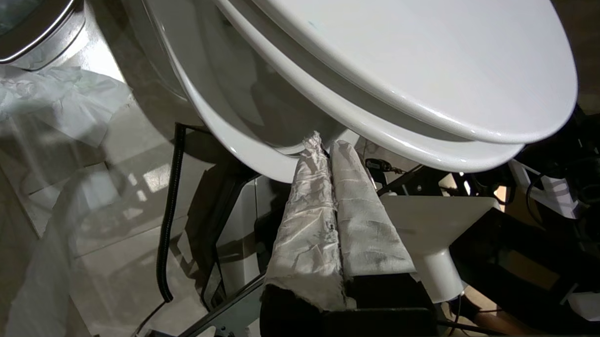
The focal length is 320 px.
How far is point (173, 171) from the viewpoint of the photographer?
32.98 inches

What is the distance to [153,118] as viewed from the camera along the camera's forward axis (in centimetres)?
79.0

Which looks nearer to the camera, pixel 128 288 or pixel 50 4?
pixel 50 4

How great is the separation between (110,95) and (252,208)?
16.58 inches

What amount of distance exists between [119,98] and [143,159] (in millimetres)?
155

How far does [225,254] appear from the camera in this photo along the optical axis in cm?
71.8

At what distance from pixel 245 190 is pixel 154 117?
0.32m

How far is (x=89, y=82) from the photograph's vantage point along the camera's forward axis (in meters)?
0.70

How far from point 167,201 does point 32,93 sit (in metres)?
0.37

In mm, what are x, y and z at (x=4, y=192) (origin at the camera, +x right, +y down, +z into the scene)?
(-609, 50, 648)

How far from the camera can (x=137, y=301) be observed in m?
0.86

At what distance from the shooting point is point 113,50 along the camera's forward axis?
72.1cm

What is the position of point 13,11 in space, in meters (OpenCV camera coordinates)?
(-0.396, -0.218, 0.437)

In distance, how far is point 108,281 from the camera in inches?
32.18

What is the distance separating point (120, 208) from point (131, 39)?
40.8cm

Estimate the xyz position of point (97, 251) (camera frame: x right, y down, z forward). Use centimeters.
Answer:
(-50.7, 20.9, 79.2)

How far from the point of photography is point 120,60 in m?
0.73

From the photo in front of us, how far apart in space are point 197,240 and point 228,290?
0.720ft

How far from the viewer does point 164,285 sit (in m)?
0.89
